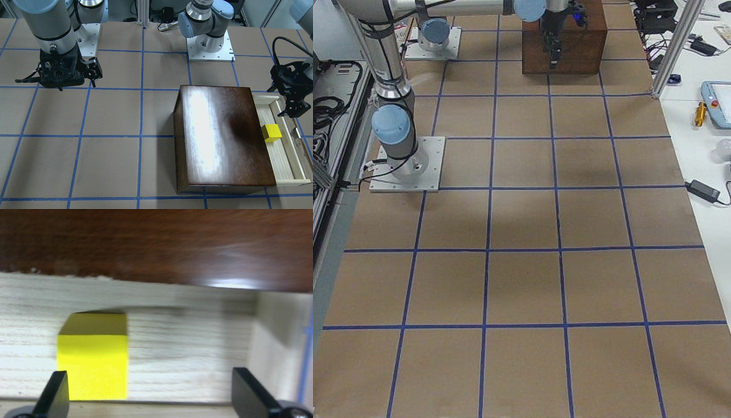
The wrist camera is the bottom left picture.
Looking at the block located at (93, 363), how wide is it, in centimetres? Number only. 4.9
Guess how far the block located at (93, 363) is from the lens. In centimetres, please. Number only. 18.9
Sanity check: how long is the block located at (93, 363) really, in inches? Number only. 2.8
